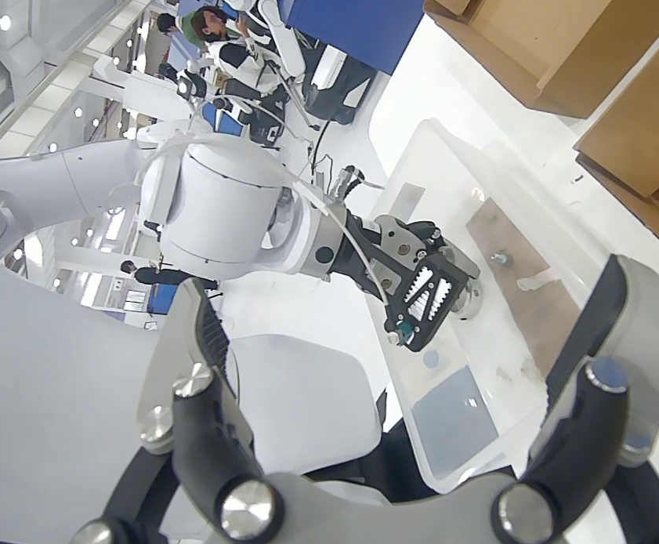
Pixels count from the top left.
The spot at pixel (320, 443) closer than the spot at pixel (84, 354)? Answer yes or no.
no
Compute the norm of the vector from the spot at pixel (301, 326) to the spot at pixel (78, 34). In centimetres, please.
579.2 cm
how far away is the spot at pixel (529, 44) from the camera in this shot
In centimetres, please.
37.8 cm
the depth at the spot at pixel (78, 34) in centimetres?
544.3 cm
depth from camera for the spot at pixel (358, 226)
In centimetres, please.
31.7 cm
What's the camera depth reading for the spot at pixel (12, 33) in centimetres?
441.8 cm
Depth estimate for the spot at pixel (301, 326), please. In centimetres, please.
276.4 cm
